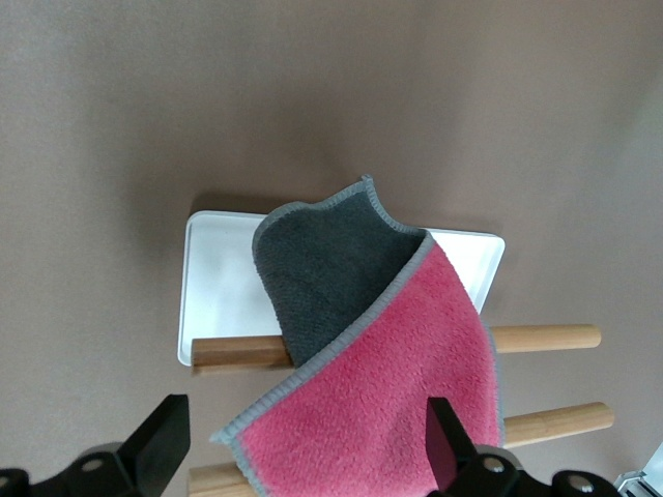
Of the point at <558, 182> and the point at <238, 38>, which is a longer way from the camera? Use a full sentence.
In this photo, of the point at <558, 182> and the point at <238, 38>, the more distant one is the point at <558, 182>.
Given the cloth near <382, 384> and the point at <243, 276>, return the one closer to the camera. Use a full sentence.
For the cloth near <382, 384> versus the point at <243, 276>, closer to the camera is the cloth near <382, 384>.
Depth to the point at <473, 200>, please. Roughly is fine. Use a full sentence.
Seen from the camera, the point at <473, 200> lies at a depth of 0.31 m.
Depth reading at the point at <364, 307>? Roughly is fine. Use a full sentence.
The z-distance from the camera to the point at <364, 307> is 0.18 m.
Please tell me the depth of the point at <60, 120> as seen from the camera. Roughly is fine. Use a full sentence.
In this image, the depth of the point at <60, 120> is roughly 0.19 m.
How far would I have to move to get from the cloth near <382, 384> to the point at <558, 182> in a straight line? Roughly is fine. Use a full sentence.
The distance of the cloth near <382, 384> from the point at <558, 182> is about 0.26 m.
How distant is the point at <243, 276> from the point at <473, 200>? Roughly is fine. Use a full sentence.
The point at <473, 200> and the point at <243, 276> sit about 0.18 m from each other.
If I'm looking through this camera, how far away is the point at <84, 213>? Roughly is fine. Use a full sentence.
From where the picture was taken, the point at <84, 213> is about 0.22 m away.
